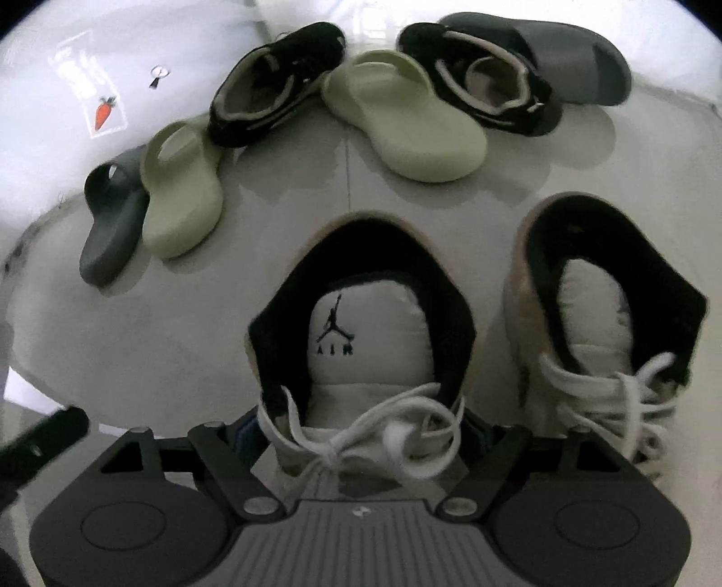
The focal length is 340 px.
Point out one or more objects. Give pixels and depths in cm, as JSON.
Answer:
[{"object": "tan high-top", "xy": [361, 343], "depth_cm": 12.9}]

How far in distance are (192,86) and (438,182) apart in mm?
402

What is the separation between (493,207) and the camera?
0.249m

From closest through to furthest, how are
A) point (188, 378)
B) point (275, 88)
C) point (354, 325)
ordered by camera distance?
point (354, 325), point (188, 378), point (275, 88)

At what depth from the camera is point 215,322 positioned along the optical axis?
10.06 inches

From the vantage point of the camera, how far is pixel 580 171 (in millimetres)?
251

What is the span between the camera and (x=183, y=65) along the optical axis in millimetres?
318

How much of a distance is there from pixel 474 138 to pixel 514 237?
9.6 cm

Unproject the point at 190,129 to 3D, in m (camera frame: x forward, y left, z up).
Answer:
(0.304, 0.200, 0.230)

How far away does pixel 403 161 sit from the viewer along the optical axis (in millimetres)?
260

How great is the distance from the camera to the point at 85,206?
0.443m

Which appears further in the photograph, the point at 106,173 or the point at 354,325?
the point at 106,173

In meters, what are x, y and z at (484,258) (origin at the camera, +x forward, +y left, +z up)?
(0.232, -0.089, 0.051)

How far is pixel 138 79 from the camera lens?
313 mm

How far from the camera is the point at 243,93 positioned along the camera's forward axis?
291 millimetres

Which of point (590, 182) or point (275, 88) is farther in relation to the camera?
point (275, 88)

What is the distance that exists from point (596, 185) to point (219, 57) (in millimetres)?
491

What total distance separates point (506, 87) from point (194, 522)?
34.6cm
